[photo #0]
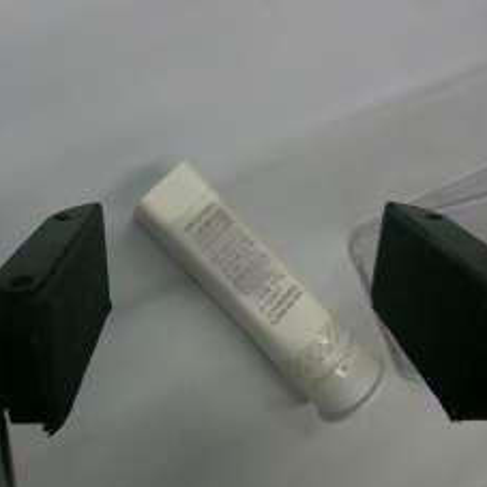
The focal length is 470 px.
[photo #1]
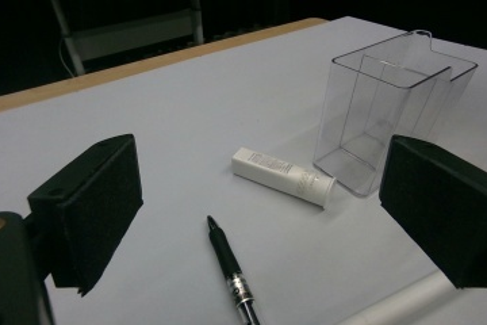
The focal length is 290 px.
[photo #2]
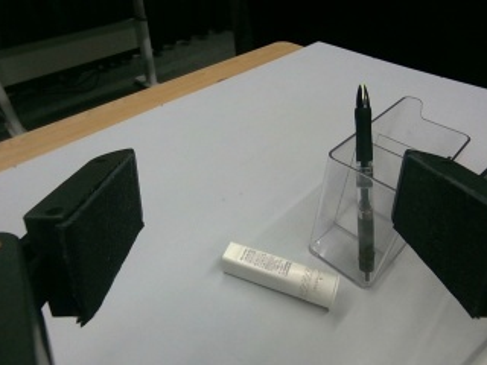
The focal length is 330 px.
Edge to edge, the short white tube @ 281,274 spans 1 inch.
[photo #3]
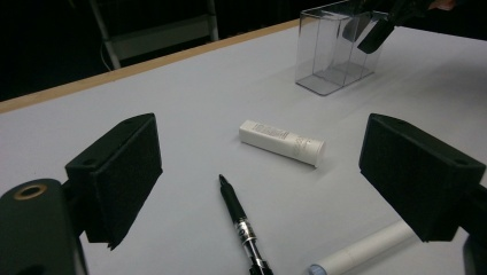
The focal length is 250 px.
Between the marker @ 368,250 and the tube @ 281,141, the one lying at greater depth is the tube.
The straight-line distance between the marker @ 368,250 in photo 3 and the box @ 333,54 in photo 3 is 9 inches.
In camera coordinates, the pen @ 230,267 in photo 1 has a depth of 7 inches.
